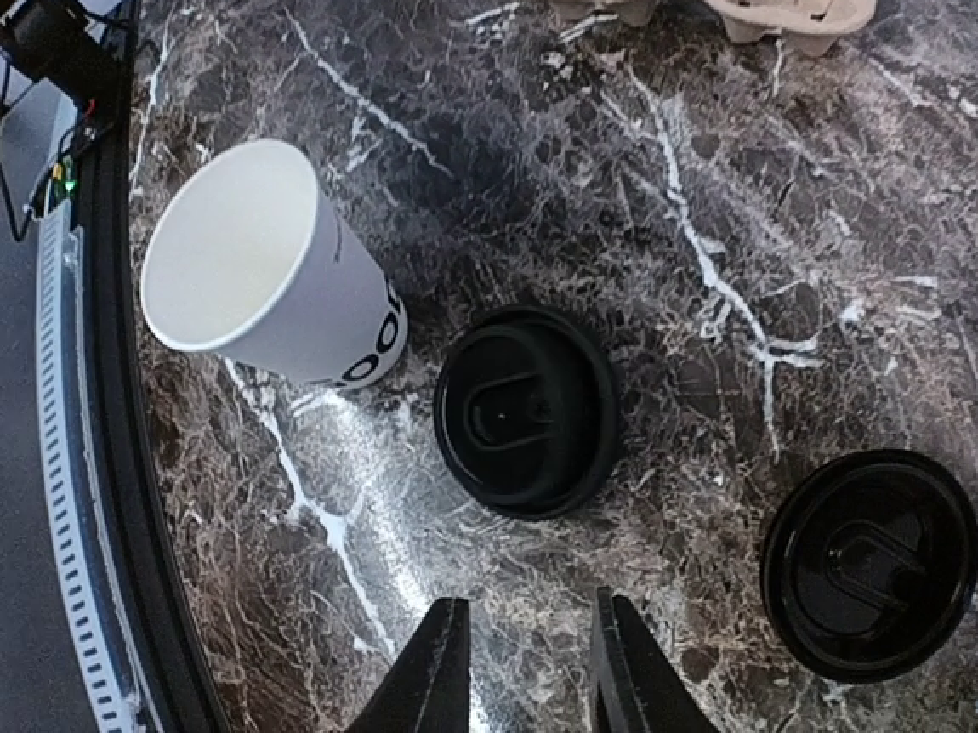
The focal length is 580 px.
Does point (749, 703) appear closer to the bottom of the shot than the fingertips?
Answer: Yes.
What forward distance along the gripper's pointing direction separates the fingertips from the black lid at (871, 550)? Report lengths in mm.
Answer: ~72 millimeters.
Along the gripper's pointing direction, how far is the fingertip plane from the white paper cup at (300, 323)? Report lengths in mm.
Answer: ~116 millimeters.
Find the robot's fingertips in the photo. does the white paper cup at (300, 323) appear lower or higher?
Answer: Higher.
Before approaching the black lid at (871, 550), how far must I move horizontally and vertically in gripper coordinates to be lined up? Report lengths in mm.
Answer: 133 millimeters right, 73 millimeters down.
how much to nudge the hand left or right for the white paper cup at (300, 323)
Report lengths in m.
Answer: 0.082 meters left.
